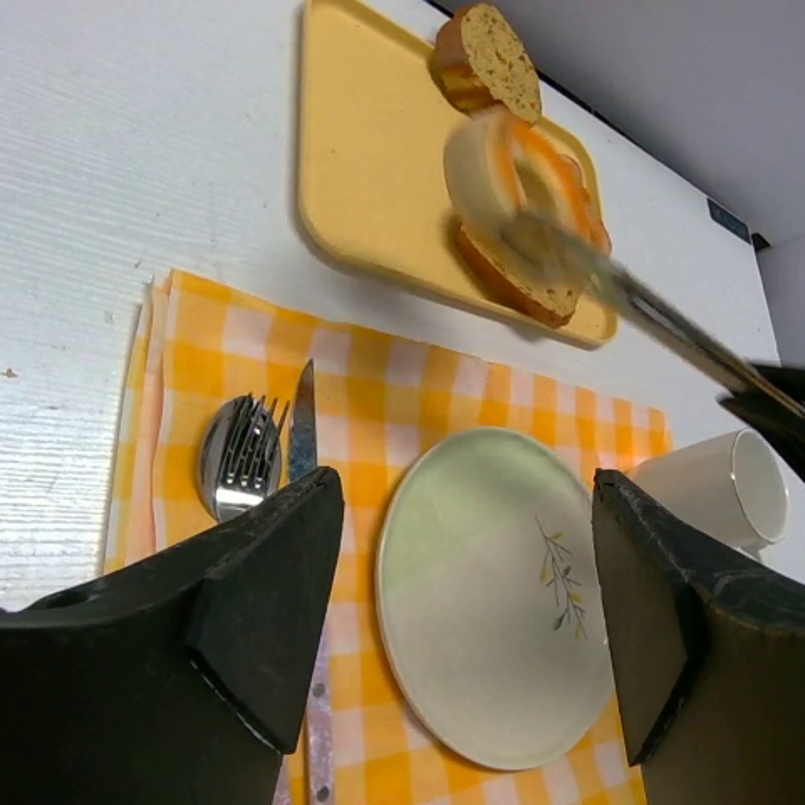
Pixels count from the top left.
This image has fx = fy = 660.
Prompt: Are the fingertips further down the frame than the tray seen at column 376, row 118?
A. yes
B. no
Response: A

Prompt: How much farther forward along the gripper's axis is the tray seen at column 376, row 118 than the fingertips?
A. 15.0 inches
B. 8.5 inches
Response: A

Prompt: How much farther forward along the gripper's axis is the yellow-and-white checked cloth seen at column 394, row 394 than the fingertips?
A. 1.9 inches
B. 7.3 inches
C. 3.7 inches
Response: B

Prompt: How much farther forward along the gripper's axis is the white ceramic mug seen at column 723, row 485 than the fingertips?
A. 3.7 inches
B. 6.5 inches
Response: B

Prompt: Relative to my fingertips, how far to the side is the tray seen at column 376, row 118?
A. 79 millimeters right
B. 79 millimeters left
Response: B

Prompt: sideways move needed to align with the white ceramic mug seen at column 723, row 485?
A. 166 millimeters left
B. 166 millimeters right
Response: B

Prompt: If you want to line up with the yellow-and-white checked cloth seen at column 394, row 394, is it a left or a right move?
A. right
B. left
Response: B

